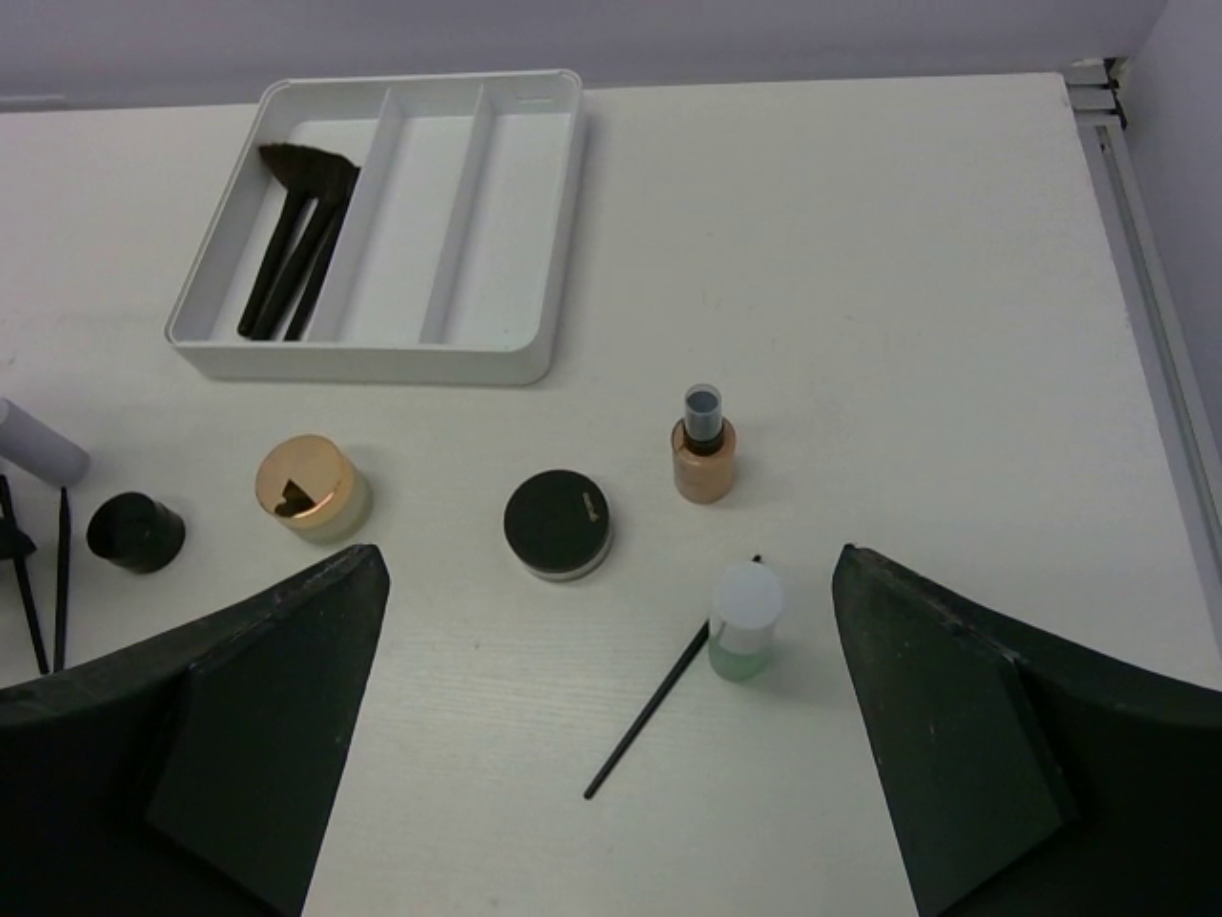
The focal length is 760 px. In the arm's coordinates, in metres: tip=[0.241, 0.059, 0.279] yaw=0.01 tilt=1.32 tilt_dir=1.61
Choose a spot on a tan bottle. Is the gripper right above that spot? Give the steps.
Tan bottle: pixel (701, 438)
Where the gripper would land: (668, 729)
Offset right in the image ≈ 0.025 m
Offset up in the image ≈ 0.138 m
Image right, in the arm's axes = (cos(yaw), sin(yaw)) = (cos(0.01), sin(0.01)) = (1.000, 0.010)
Image up, in the arm's axes = (-sin(yaw), cos(yaw)) = (-0.010, 1.000)
Move = offset right × image right + offset up × image up = 0.025 × (1.000, 0.010) + 0.138 × (-0.010, 1.000) = (0.024, 0.138) m
Target = tip + move = (0.241, 0.059) + (0.024, 0.138) = (0.265, 0.197) m
Length of the move = √(0.024² + 0.138²) = 0.140 m
Lined up (within 0.02 m)? 0.140 ≥ 0.02, so no
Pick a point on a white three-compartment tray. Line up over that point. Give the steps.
White three-compartment tray: pixel (443, 285)
Where the gripper would land: (668, 729)
Offset right in the image ≈ -0.151 m
Offset up in the image ≈ 0.304 m
Image right, in the arm's axes = (cos(yaw), sin(yaw)) = (cos(0.01), sin(0.01)) = (1.000, 0.010)
Image up, in the arm's axes = (-sin(yaw), cos(yaw)) = (-0.010, 1.000)
Move = offset right × image right + offset up × image up = -0.151 × (1.000, 0.010) + 0.304 × (-0.010, 1.000) = (-0.154, 0.302) m
Target = tip + move = (0.241, 0.059) + (-0.154, 0.302) = (0.087, 0.361) m
Length of the move = √((-0.154)² + 0.302²) = 0.339 m
Lined up before moving (within 0.02 m)? 0.339 ≥ 0.02, so no
